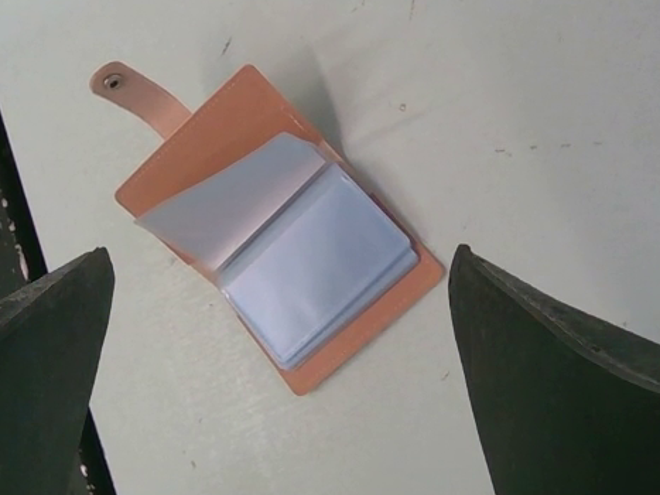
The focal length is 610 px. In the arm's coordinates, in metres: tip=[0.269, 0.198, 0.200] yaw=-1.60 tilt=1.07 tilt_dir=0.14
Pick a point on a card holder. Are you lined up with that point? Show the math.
Card holder: pixel (243, 193)
Spot straight below the gripper: (384, 278)
Offset right in the image ≈ -0.074 m
Offset up in the image ≈ 0.047 m
Image right, in the arm's axes = (cos(yaw), sin(yaw)) = (cos(-1.60), sin(-1.60)) = (-0.029, -1.000)
Image up, in the arm's axes = (-sin(yaw), cos(yaw)) = (1.000, -0.029)
Move = offset right · image right + offset up · image up = -0.074 · (-0.029, -1.000) + 0.047 · (1.000, -0.029) = (0.049, 0.073) m
Target = tip + move = (0.269, 0.198) + (0.049, 0.073) = (0.318, 0.271) m
Distance to move = √(0.049² + 0.073²) = 0.088 m
Lined up (within 0.02 m)? 0.088 ≥ 0.02, so no
